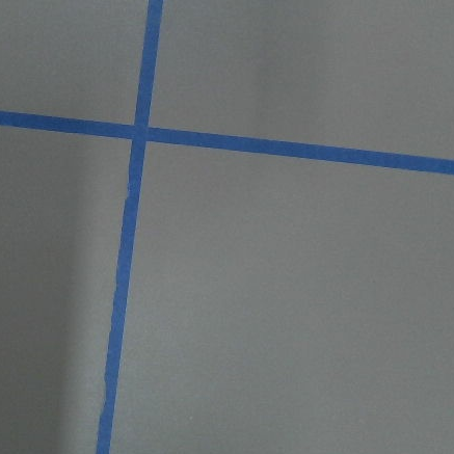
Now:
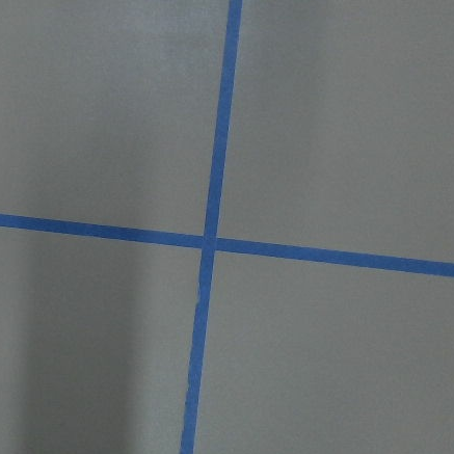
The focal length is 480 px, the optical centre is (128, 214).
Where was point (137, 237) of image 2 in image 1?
[62, 127]
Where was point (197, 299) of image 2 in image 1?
[127, 194]
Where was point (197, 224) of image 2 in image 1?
[128, 112]
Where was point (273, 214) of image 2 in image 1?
[210, 101]
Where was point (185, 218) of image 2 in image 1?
[114, 106]
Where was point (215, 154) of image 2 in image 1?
[148, 33]
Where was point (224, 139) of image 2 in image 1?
[158, 16]
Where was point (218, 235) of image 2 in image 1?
[150, 124]
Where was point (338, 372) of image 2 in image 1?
[272, 269]
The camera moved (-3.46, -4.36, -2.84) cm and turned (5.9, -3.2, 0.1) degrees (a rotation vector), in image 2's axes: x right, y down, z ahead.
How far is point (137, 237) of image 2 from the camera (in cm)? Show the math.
Same point in image 1: (62, 127)
Lens distortion: small
Corrected for the turn = (62, 127) rotated by (-5.9, 3.2, -0.1) degrees = (90, 178)
Disparity in y = 178 - 237 = -59 px
Pixels from centre = 178 - 214 = -36 px
Depth = (focal length * move down - pixels from centre * move ahead) / disparity = (480 * (-4.36) - (-36) * (-2.84)) / (-59) = (-2092.8 - 102.24) / (-59) = -2195.04 / (-59) = 37.2 cm
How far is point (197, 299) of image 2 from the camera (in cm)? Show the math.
Same point in image 1: (127, 194)
Lens distortion: small
Corrected for the turn = (127, 194) rotated by (-5.9, 3.2, -0.1) degrees = (154, 243)
Disparity in y = 243 - 299 = -56 px
Pixels from centre = 243 - 214 = 29 px
Depth = (focal length * move down - pixels from centre * move ahead) / disparity = (480 * (-4.36) - 29 * (-2.84)) / (-56) = (-2092.8 - (-82.36)) / (-56) = -2010.44 / (-56) = 35.9 cm
